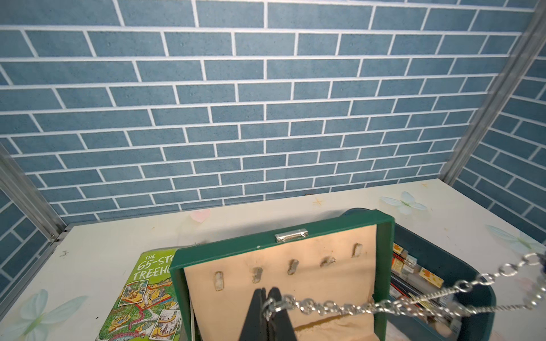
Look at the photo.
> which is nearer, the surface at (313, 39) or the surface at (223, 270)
the surface at (223, 270)
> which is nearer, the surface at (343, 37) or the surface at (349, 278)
the surface at (349, 278)
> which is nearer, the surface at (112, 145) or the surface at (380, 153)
the surface at (112, 145)
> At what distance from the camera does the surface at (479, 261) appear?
411 millimeters
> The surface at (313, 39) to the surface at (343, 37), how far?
67 millimeters
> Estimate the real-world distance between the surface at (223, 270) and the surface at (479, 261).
556 millimeters
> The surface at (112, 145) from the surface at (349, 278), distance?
491 millimeters
